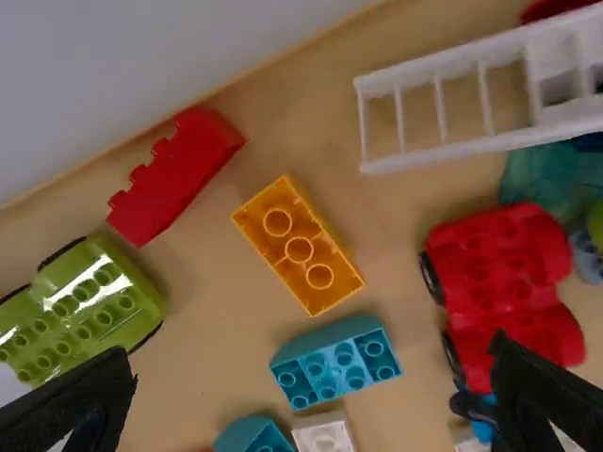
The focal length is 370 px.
Suppose the green car and the white ladder were aligned directly in front of the lens, one behind the other. Which would hide the other, the white ladder or the green car? The white ladder
Is it untrue that the green car is not left of the white ladder? Yes
Does `assert z(the green car) >= z(the white ladder)` pass, with z the distance along the camera's optical axis? Yes
If sunlight bounced off a mirror at the green car and landed on the white ladder, which way in the frame would the reflected light travel, left or right? Right
